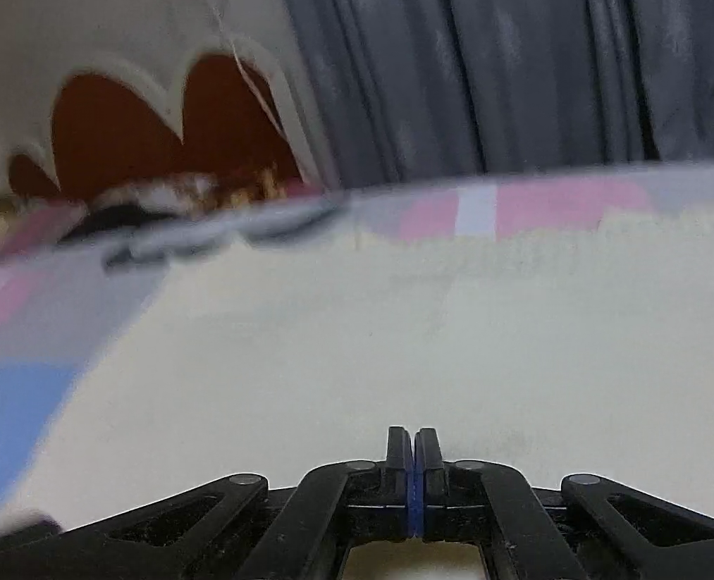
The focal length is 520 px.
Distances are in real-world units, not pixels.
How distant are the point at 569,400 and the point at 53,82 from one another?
188.6cm

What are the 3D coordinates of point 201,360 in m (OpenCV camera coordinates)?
(-0.086, 0.038, 0.276)

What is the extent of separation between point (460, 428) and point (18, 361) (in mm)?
365

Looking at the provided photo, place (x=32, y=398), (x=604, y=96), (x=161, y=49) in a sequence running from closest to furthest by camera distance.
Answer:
1. (x=32, y=398)
2. (x=604, y=96)
3. (x=161, y=49)

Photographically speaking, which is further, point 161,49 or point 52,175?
point 52,175

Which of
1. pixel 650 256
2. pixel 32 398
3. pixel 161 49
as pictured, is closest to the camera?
pixel 650 256

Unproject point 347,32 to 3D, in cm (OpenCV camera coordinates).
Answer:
(-3.1, -57.7, 107.1)

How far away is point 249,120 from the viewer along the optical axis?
4.322 feet

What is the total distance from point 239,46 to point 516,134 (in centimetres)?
73.6

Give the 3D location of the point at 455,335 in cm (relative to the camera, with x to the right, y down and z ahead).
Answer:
(4.3, 2.0, 22.6)

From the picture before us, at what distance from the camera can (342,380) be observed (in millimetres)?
227

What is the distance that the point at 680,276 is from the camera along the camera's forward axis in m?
0.206

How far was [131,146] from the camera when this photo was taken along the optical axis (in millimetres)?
1485

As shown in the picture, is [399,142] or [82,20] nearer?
[399,142]

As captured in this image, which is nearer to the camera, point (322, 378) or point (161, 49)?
point (322, 378)

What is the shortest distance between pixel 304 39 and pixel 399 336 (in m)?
1.090

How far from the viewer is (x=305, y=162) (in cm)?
134.5

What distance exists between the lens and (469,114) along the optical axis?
1098 millimetres

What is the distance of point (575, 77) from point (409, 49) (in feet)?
1.202

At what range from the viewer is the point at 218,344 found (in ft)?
0.931

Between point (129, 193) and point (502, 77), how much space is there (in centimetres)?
94.2

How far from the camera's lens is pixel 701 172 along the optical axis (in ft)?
0.911

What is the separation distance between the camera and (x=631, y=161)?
102.5 centimetres
